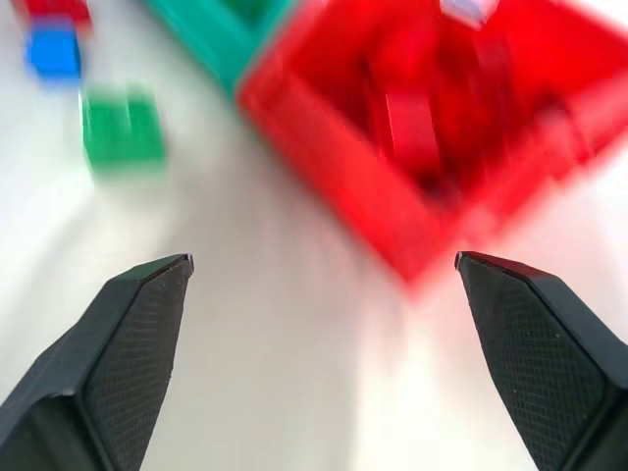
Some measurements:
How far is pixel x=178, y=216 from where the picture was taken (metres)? around 0.177 metres
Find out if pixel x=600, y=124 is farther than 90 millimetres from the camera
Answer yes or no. yes
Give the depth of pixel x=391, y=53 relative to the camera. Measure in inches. around 7.2 inches
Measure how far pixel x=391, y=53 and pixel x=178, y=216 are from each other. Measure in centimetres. around 12.6 centimetres
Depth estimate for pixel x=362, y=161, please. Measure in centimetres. around 15.6 centimetres
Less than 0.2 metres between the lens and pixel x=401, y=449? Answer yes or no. yes
